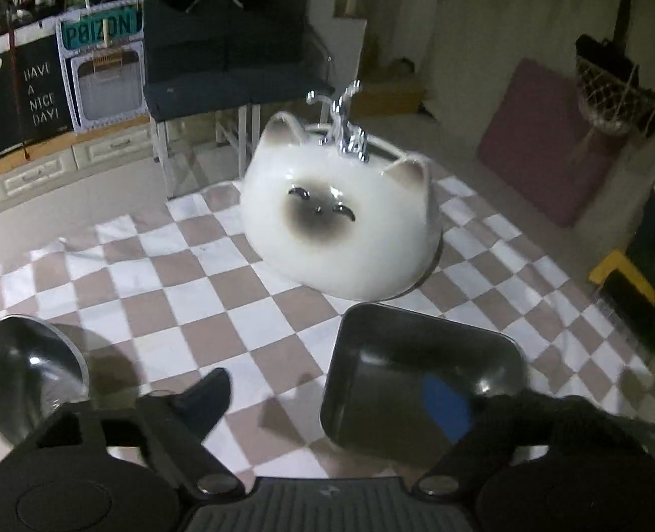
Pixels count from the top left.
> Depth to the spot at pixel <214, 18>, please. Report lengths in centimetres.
137 cm, roughly.
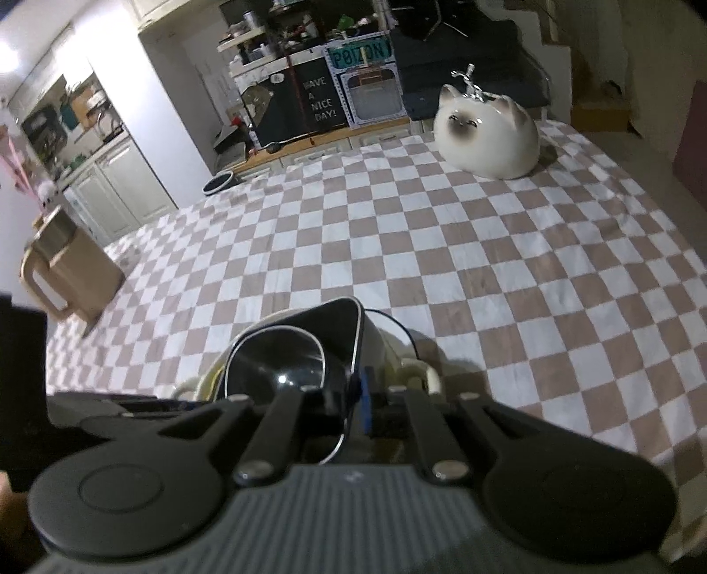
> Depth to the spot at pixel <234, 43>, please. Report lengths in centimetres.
149 cm, roughly.
